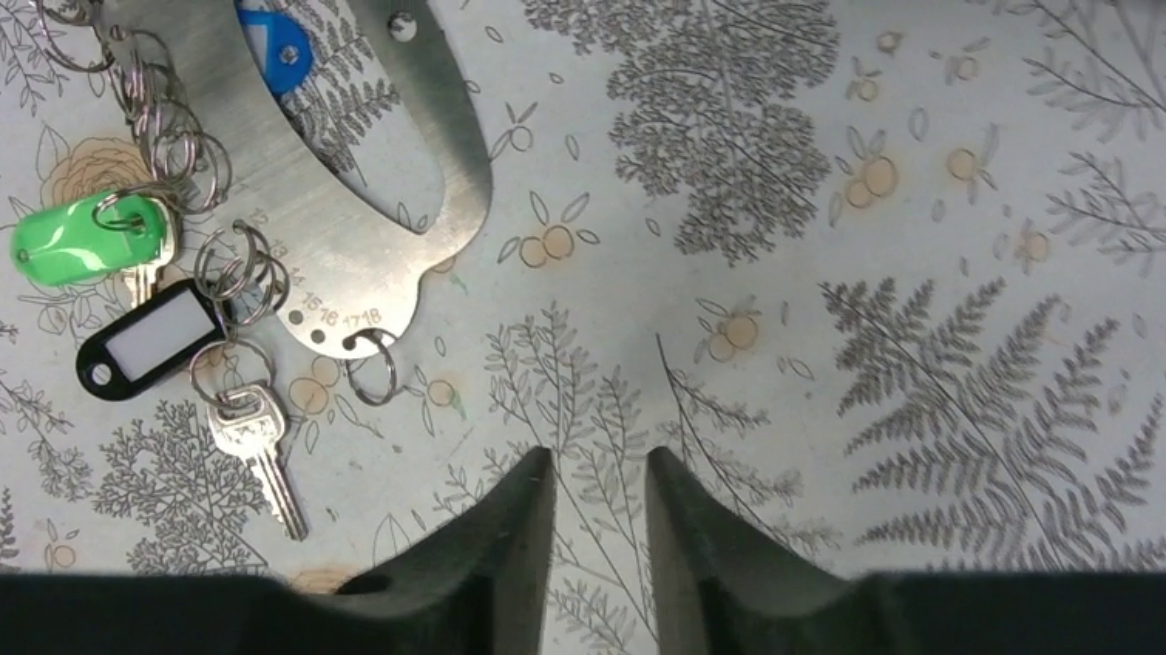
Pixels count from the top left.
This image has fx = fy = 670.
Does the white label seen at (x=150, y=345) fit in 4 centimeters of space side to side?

yes

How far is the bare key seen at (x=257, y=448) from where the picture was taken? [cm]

~21.1 centimeters

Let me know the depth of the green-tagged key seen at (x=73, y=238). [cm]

~19.4 centimeters

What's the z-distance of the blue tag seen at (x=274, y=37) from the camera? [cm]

~19.0 centimeters

